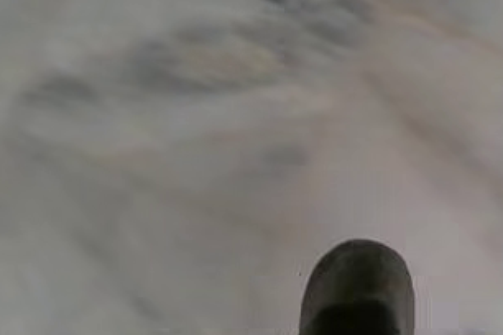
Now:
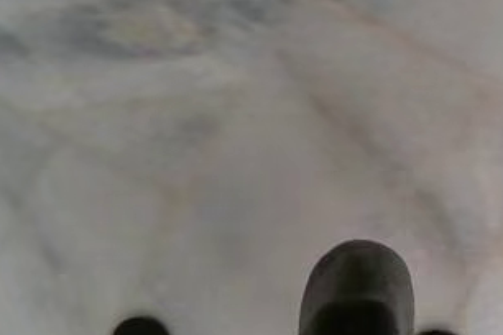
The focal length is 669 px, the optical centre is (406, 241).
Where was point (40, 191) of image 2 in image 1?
[123, 238]
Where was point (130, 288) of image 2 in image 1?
[230, 330]
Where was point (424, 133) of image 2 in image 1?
out of view
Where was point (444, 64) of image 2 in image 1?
out of view
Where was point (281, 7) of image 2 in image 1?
[364, 27]
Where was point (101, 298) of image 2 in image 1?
out of view
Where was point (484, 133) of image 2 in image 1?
out of view
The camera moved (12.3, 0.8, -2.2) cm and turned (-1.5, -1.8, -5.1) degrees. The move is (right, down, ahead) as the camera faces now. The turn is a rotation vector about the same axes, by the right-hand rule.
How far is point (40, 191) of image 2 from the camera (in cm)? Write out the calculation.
Match in image 1: (123, 238)
Lens distortion: small
With the camera's turn undone = (123, 238) rotated by (1.5, 1.8, 5.1) degrees = (149, 197)
Parallax in x = 149 - 40 = 109 px
Pixels from centre = 149 - 406 = -257 px
Depth = (focal length * move right - pixels from centre * move ahead) / parallax = (669 * 12.3 - (-257) * (-2.2)) / 109 = (8228.7 - 565.4) / 109 = 7663.3 / 109 = 70.3 cm
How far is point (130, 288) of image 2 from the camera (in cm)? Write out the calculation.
Match in image 1: (230, 330)
Lens distortion: small
With the camera's turn undone = (230, 330) rotated by (1.5, 1.8, 5.1) degrees = (246, 297)
Parallax in x = 246 - 130 = 116 px
Pixels from centre = 246 - 406 = -160 px
Depth = (focal length * move right - pixels from centre * move ahead) / parallax = (669 * 12.3 - (-160) * (-2.2)) / 116 = (8228.7 - 352) / 116 = 7876.7 / 116 = 67.9 cm
